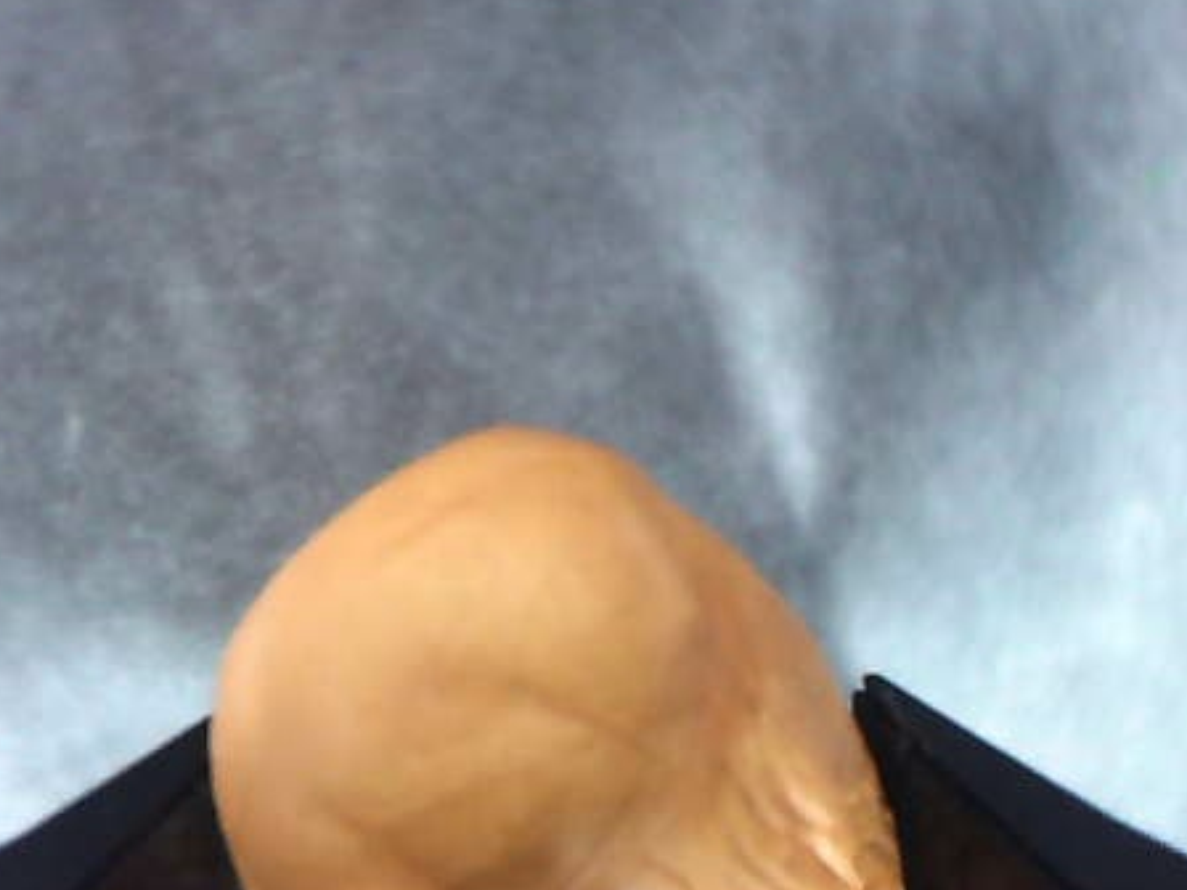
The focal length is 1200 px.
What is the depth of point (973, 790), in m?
0.102
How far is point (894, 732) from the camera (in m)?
0.116
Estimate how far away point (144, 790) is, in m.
0.103
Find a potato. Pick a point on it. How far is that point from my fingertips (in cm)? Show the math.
Where the fingertips would meet: pixel (570, 718), depth ≈ 13.3 cm
Potato: pixel (565, 795), depth ≈ 9.0 cm
Ahead = object depth - fingertip depth = 9.0 - 13.3 = -4.3 cm
Right of the fingertips ≈ 0.0 cm
Down from the fingertips ≈ -0.3 cm
Distance = √(ahead² + right² + down²) = √((-4.3)² + 0.0² + (-0.3)²) = 4.3 cm
